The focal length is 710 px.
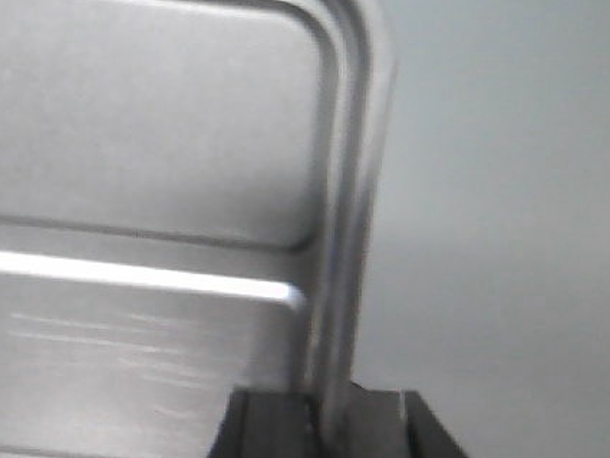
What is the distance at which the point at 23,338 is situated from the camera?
125mm

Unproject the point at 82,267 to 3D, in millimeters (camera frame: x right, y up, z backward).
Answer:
(-38, -7, -122)

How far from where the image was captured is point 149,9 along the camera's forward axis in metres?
0.110

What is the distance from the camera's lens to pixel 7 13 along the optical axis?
0.111 metres

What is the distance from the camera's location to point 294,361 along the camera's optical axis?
0.397 ft

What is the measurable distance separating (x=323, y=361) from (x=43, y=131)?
0.058 metres

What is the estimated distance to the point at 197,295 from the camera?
122mm

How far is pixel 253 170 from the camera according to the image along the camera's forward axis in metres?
0.114

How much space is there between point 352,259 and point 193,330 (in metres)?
0.032

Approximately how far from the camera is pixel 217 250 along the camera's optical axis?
0.388 feet

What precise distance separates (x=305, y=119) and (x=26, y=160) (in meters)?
0.045

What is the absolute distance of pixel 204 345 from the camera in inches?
4.91

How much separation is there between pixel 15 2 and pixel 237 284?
5.6 centimetres

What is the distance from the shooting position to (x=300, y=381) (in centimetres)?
12.0

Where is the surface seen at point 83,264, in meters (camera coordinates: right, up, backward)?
(-0.038, -0.006, -0.122)

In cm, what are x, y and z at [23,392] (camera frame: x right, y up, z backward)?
(-5.1, -3.0, -12.8)

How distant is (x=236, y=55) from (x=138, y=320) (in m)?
0.048
